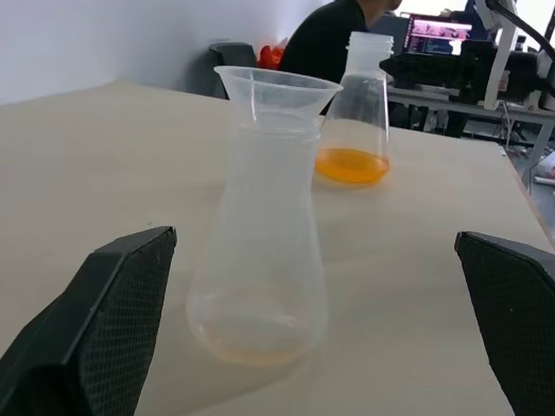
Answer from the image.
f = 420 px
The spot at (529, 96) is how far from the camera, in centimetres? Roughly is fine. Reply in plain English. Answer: The spot at (529, 96) is at a depth of 36 centimetres.
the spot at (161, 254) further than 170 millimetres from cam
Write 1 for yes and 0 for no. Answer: 0
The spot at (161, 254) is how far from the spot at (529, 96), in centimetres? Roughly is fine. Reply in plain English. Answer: The direct distance between the spot at (529, 96) and the spot at (161, 254) works out to 38 centimetres.
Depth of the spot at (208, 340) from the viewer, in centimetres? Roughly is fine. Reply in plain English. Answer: The z-distance from the camera to the spot at (208, 340) is 24 centimetres.
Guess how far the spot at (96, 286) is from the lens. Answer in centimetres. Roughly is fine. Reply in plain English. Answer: The spot at (96, 286) lies at roughly 7 centimetres from the camera.
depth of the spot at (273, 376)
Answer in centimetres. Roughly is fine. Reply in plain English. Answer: From where the picture was taken, the spot at (273, 376) is about 23 centimetres away.
